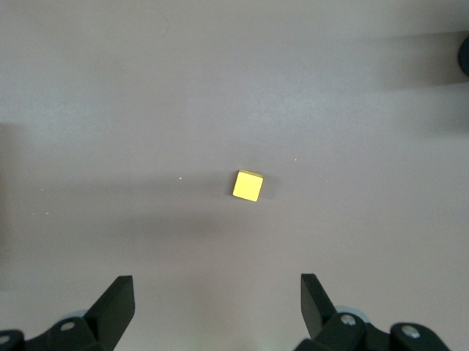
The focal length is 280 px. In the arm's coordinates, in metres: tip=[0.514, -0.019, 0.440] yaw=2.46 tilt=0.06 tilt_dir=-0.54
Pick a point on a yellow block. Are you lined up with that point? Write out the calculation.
Yellow block: pixel (248, 184)
Going straight down, the gripper lands at: (241, 182)
Error right in the picture ≈ 0.014 m
Error up in the picture ≈ -0.006 m
Picture right, in the arm's axes = (cos(yaw), sin(yaw)) = (cos(2.46), sin(2.46)) = (-0.777, 0.630)
Picture up, in the arm's axes = (-sin(yaw), cos(yaw)) = (-0.630, -0.777)
Move = error right * picture right + error up * picture up = 0.014 * (-0.777, 0.630) + (-0.006) * (-0.630, -0.777) = (-0.007, 0.013) m
New position = tip + move = (0.514, -0.019) + (-0.007, 0.013) = (0.507, -0.006) m
Distance to move = sqrt((-0.007)^2 + 0.013^2) = 0.015 m
Lined up (within 0.02 m)? 0.015 < 0.02, so yes
